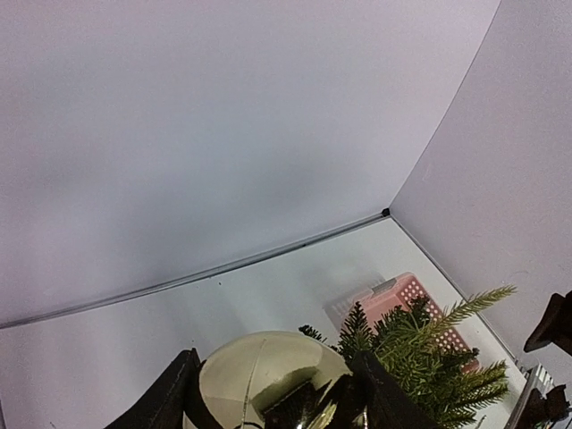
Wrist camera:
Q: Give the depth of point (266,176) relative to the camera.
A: Approx. 544 millimeters.
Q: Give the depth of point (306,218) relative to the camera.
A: Approx. 732 millimeters.
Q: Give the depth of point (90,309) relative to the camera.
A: Approx. 479 millimeters.
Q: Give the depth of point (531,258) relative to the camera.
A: Approx. 623 millimeters.
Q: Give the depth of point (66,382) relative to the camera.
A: Approx. 366 millimeters.
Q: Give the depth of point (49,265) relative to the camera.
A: Approx. 389 millimeters.
